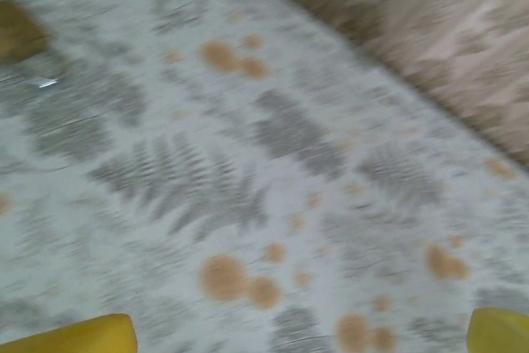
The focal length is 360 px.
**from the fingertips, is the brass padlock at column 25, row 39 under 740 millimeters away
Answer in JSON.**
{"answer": true}

